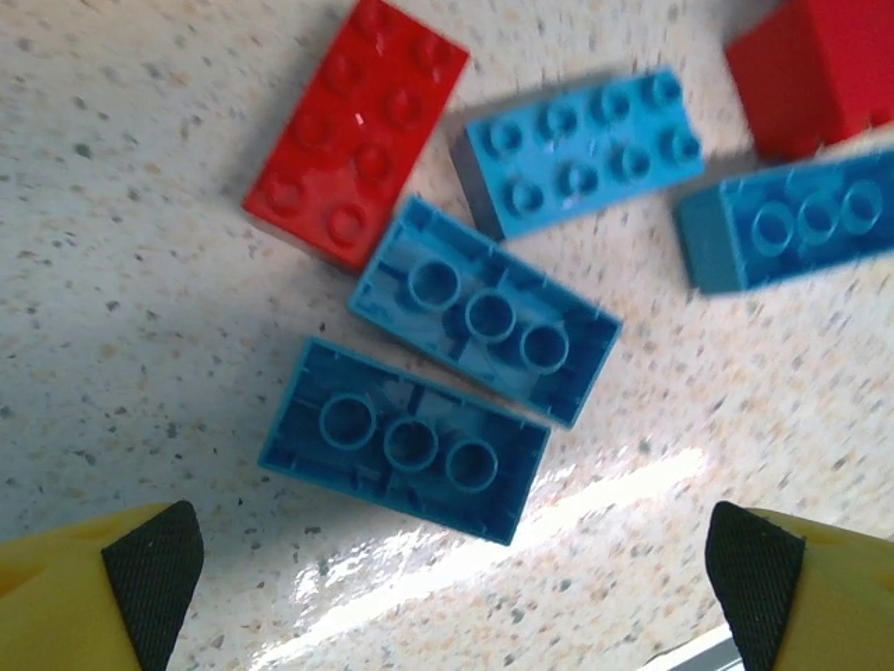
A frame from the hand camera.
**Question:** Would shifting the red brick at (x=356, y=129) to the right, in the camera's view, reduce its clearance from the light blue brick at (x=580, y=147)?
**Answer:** yes

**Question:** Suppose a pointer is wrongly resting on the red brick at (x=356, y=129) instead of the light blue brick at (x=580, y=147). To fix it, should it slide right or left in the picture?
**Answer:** right

